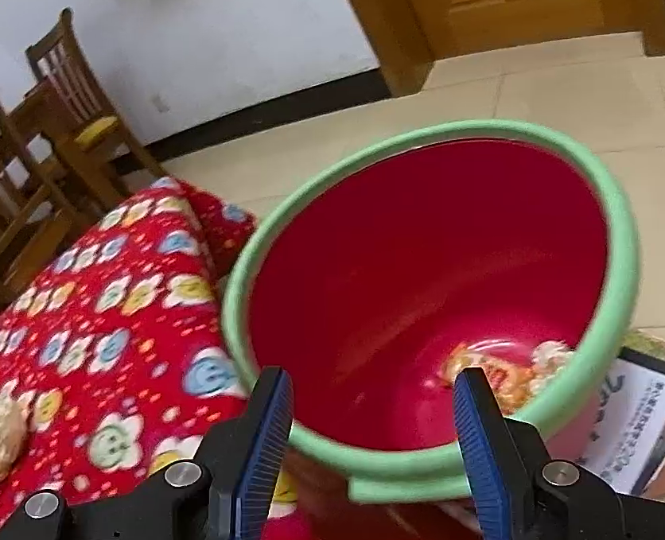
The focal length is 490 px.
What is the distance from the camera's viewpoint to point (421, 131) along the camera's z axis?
0.343 metres

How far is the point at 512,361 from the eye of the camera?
1.446 ft

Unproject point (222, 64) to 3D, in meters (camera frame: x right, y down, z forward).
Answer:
(-0.462, -0.830, 1.850)

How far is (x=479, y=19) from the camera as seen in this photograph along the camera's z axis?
1526 mm

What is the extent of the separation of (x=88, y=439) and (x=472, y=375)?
24.5 cm

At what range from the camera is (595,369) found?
189mm

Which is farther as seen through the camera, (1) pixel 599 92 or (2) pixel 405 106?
(2) pixel 405 106

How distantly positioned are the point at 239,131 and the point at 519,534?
2173 mm

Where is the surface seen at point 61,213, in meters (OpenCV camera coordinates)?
(-0.826, -0.163, 1.328)

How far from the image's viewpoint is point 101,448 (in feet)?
0.790

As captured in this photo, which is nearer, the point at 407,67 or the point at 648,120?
the point at 648,120

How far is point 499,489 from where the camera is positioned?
72 millimetres

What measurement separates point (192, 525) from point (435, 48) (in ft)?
6.157

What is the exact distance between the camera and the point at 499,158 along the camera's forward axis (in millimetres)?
322

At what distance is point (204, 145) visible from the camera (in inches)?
88.20

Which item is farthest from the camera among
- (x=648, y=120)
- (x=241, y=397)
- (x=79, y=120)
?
(x=79, y=120)

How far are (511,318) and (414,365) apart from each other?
10.7cm

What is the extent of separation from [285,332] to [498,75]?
1.423 m

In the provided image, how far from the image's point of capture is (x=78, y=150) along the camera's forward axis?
1.455 meters

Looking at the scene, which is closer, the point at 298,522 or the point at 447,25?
the point at 298,522

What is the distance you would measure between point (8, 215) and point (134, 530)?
1.464 meters

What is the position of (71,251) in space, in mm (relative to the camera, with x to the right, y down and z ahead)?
(-299, -18, 505)

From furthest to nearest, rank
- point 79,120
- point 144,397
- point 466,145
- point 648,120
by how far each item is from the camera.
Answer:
point 79,120 → point 648,120 → point 466,145 → point 144,397
